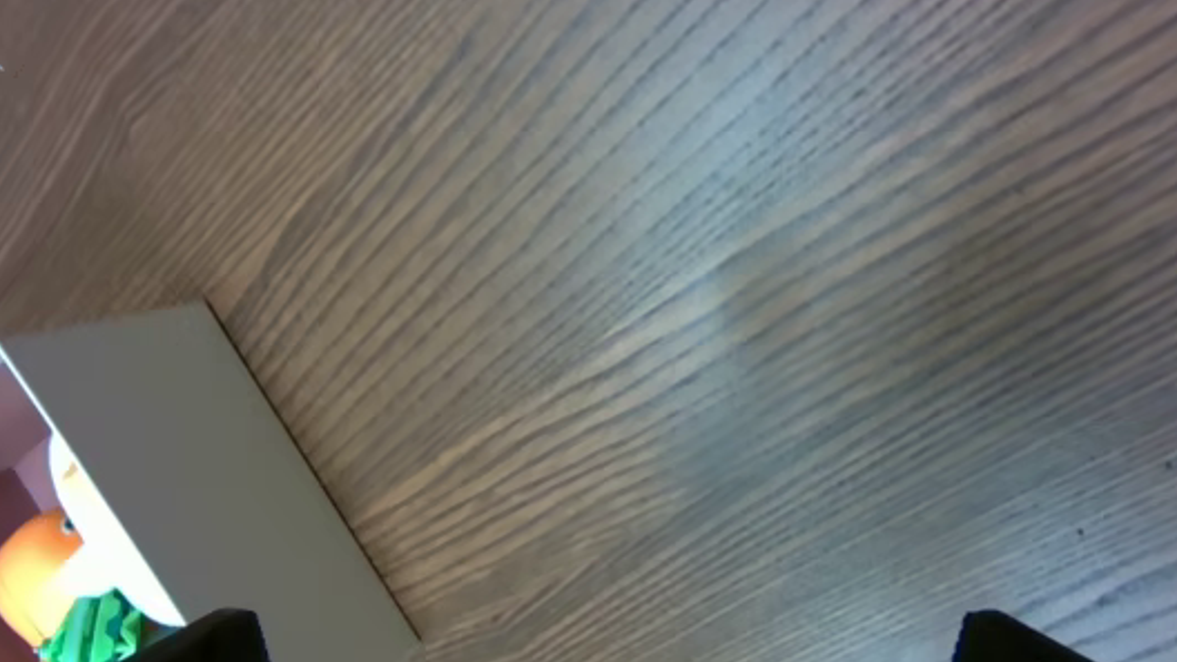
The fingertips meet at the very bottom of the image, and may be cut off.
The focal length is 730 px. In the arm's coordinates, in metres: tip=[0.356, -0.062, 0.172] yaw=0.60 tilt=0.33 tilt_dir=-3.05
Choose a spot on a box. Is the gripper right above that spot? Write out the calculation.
Box: pixel (215, 522)
Spot straight below the gripper: (745, 356)
Error right in the image ≈ -0.193 m
Error up in the image ≈ -0.066 m
Image right, in the arm's axes = (cos(yaw), sin(yaw)) = (cos(0.60), sin(0.60)) = (0.825, 0.565)
Image up, in the arm's axes = (-sin(yaw), cos(yaw)) = (-0.565, 0.825)
Move = error right * image right + error up * image up = -0.193 * (0.825, 0.565) + (-0.066) * (-0.565, 0.825) = (-0.122, -0.163) m
Target = tip + move = (0.356, -0.062) + (-0.122, -0.163) = (0.234, -0.225) m
Length of the move = sqrt((-0.122)^2 + (-0.163)^2) = 0.204 m
Lined up (within 0.02 m)? 0.204 >= 0.02, so no
